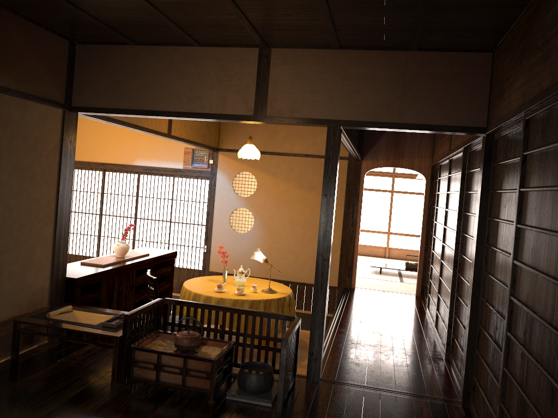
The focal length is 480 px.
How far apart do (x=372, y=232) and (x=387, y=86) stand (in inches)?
326

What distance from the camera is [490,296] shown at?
3255 millimetres

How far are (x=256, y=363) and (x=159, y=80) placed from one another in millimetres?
2413

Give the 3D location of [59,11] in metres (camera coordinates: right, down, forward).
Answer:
(-1.55, -1.30, 3.41)

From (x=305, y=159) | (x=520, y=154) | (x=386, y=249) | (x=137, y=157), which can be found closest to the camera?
(x=520, y=154)

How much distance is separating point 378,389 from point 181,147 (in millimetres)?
5539

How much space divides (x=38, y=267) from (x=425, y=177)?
545cm

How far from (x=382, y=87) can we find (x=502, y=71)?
834mm

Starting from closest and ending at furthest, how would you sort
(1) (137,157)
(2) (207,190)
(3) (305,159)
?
(3) (305,159), (1) (137,157), (2) (207,190)

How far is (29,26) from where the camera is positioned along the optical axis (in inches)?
145

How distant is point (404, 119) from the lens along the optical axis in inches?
143

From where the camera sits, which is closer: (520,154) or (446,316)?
(520,154)

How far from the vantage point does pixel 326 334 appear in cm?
504

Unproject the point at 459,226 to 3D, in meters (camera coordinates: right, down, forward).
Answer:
(1.69, 0.29, 4.53)

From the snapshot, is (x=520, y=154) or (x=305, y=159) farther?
(x=305, y=159)

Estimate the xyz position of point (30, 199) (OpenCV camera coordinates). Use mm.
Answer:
(-1974, 35, 3842)

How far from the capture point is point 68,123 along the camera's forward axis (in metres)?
4.20

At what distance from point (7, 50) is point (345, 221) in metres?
5.28

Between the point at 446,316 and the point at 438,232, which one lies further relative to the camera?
the point at 438,232

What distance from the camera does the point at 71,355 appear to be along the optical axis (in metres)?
3.91

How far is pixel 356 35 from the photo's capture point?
3.41m

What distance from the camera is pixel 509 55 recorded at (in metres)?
3.02

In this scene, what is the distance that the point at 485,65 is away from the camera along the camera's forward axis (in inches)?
138
